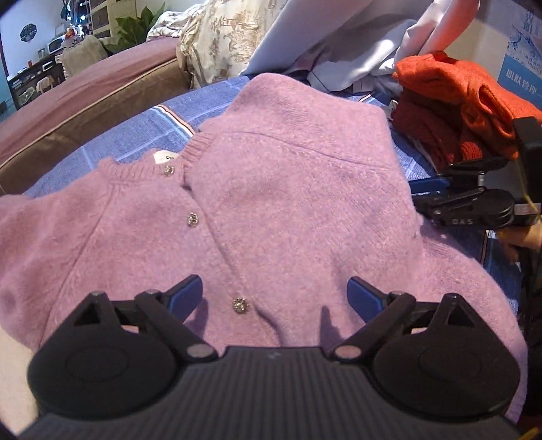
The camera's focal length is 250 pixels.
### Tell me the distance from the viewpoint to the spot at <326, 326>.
Depth: 17.8 cm.

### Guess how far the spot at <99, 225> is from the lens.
Looks like 19.2 cm.

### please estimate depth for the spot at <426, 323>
That's 7.9 cm.

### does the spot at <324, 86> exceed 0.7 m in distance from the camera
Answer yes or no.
No.

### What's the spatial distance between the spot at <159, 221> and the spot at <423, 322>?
About 20.0 cm, straight-line.

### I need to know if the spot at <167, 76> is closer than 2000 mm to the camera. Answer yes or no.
Yes.

